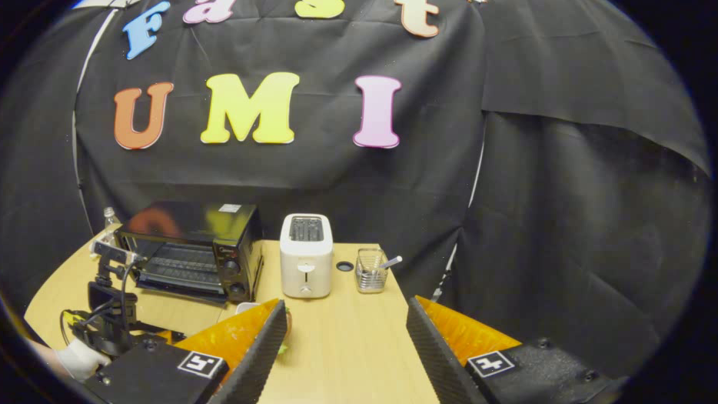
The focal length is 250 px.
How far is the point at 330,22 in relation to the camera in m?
0.694

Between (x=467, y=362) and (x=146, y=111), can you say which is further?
(x=146, y=111)

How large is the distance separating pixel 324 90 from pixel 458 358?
89.0 cm

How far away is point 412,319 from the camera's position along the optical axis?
13.2cm

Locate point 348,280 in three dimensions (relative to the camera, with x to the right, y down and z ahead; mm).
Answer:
(-25, 234, 623)

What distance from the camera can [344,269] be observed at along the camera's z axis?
0.665 m

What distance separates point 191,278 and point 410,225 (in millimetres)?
792

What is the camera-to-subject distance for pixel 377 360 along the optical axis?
0.378 meters

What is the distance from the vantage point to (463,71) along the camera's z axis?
0.800 metres

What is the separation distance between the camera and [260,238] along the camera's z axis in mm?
653

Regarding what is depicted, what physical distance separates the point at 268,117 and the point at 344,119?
0.267m

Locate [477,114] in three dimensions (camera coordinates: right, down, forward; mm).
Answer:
(480, -396, 853)

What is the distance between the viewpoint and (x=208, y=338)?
0.266 ft

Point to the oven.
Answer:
(193, 248)

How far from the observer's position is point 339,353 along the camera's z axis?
15.31 inches

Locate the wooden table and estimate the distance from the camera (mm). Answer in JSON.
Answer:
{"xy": [343, 378], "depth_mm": 330}

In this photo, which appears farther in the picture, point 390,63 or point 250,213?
point 390,63

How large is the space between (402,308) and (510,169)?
0.618 meters

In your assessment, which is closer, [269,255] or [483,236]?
[269,255]
